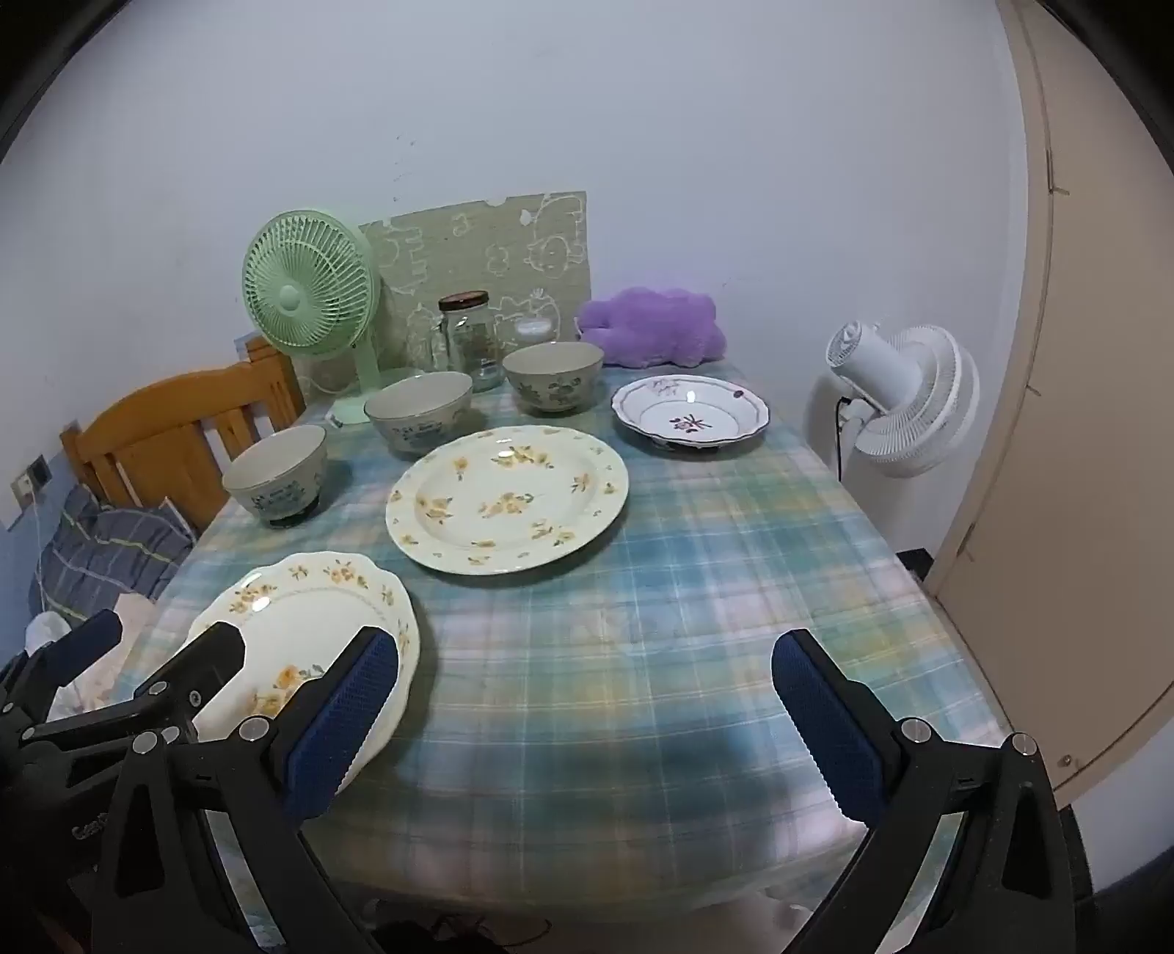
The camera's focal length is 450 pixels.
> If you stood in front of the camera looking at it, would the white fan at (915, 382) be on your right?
No.
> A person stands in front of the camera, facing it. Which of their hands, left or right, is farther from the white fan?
Right.
